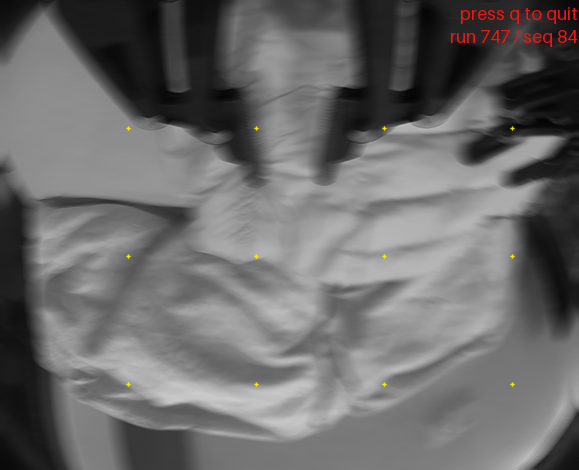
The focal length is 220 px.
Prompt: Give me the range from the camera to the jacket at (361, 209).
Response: Approximately 0.138 m

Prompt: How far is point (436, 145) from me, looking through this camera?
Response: Approximately 0.119 m

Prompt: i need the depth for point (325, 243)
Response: Approximately 0.153 m

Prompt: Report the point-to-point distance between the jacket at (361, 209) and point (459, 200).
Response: Approximately 0.087 m

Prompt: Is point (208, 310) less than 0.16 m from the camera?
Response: No

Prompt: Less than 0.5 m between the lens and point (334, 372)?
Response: Yes

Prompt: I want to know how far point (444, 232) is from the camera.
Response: Approximately 0.149 m

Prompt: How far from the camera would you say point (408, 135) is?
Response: Approximately 0.121 m

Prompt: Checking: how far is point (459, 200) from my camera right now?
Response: Approximately 0.137 m

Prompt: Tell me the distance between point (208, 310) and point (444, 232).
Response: Approximately 0.263 m

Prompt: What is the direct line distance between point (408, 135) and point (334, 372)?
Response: Approximately 0.319 m

